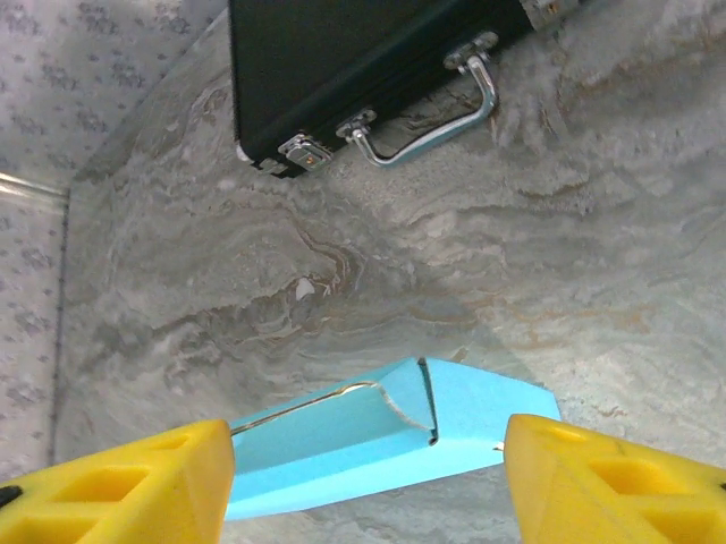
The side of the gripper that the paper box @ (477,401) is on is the right.
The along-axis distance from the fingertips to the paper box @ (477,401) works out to six centimetres.
